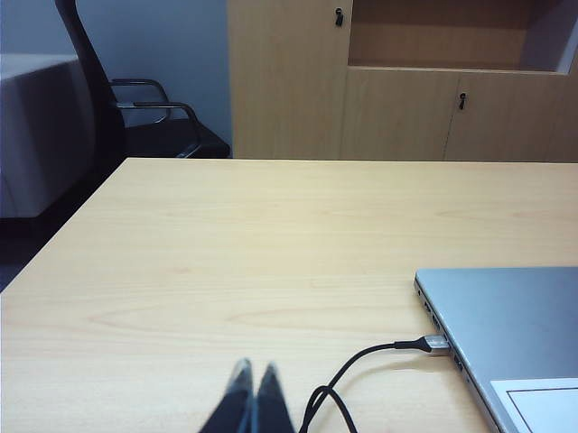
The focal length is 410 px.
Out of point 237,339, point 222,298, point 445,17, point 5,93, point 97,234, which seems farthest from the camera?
point 445,17

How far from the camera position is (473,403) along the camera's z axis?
282mm

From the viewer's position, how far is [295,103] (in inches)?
73.63

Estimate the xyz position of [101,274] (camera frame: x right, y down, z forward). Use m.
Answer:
(-0.192, 0.056, 0.406)

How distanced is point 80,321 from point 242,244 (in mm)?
178

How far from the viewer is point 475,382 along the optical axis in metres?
0.28

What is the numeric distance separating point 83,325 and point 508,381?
32.4 cm

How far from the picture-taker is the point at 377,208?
1.832 ft

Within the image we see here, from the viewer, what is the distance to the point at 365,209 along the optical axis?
554mm

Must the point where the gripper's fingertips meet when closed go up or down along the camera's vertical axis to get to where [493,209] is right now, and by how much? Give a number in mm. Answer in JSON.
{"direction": "up", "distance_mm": 49}

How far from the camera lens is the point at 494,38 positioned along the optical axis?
2.24m

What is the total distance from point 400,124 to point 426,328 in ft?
5.66

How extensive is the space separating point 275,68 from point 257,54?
0.309ft

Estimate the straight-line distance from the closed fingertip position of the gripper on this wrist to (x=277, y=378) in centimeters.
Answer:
21.6

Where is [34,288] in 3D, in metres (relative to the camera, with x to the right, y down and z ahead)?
(-0.244, 0.066, 0.383)

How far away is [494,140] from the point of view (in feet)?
6.57

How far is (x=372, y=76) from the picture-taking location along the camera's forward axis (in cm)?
183.7

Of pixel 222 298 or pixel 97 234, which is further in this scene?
pixel 97 234

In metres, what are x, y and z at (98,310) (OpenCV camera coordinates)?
(-0.172, 0.081, 0.358)

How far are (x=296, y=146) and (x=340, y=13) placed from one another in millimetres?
593

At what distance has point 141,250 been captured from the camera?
448 millimetres

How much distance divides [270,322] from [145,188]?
0.34 meters

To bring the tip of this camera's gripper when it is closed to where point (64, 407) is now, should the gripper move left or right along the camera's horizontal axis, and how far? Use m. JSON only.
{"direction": "left", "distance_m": 0.143}

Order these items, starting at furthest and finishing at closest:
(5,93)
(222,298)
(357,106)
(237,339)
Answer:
1. (357,106)
2. (5,93)
3. (222,298)
4. (237,339)

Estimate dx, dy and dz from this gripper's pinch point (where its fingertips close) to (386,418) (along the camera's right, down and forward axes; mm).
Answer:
(68, 94, 175)

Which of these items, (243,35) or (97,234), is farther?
(243,35)

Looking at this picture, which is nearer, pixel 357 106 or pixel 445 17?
pixel 357 106
